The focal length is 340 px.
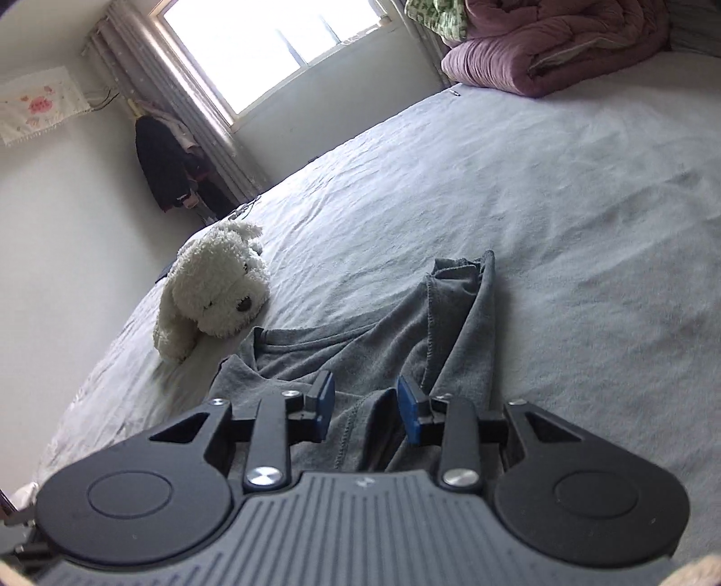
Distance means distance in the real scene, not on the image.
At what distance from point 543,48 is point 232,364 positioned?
2.289 ft

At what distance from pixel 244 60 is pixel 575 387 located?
8.839 feet

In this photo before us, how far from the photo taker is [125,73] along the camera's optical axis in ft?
5.472

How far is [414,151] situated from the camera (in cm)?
56.9

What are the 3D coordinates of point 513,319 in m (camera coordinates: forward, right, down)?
(0.182, 0.088, 0.012)

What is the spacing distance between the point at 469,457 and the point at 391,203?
1.279 ft

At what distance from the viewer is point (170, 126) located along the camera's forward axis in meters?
1.873

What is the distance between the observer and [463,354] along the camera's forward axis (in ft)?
0.538

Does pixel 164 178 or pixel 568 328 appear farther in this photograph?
pixel 164 178

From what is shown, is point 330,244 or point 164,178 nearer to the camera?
point 330,244

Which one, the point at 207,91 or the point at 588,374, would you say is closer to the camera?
the point at 588,374

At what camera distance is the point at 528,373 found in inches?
5.96

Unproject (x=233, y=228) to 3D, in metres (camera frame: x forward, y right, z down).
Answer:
(0.407, -0.167, -0.091)

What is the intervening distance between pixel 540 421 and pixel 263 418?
0.238ft

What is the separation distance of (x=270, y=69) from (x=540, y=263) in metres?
2.518

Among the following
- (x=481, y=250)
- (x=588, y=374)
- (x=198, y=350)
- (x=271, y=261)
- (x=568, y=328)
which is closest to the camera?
(x=588, y=374)

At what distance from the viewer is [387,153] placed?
2.204 ft

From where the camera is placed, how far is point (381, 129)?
98.1cm

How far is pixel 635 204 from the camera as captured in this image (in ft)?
0.577

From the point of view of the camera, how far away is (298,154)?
219.5 centimetres

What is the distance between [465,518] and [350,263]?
320 mm

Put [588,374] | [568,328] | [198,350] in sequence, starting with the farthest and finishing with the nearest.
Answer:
[198,350], [568,328], [588,374]

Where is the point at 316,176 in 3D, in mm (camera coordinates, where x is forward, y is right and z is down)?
(912, -133, -349)
